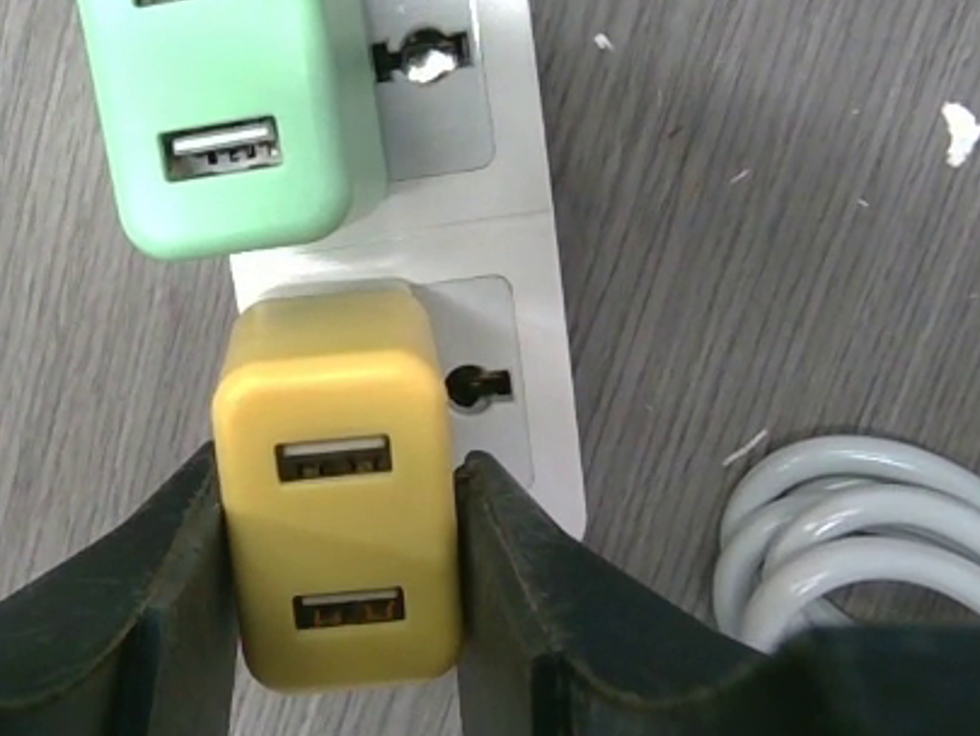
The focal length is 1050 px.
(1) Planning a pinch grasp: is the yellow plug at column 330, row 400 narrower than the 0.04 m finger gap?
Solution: yes
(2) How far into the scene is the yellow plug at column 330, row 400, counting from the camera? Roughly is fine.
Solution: about 0.11 m
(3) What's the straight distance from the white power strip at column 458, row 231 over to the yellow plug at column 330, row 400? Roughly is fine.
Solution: about 0.05 m
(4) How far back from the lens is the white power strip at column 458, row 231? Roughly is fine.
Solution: about 0.15 m
